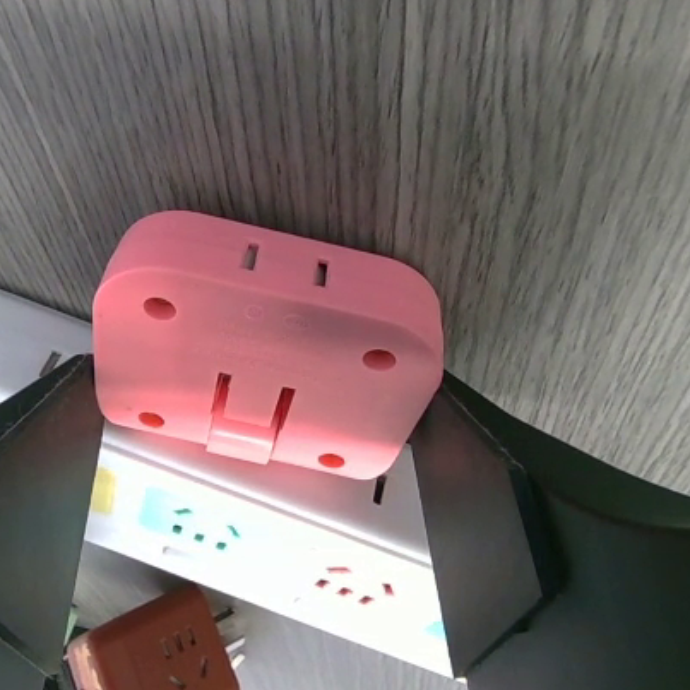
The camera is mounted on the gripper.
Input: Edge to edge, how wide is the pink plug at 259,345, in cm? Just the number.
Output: 6.4
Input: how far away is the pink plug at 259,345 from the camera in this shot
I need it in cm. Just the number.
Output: 12.2
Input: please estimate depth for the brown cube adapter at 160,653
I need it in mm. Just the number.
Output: 295
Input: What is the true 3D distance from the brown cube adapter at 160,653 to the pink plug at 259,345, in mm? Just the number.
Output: 234
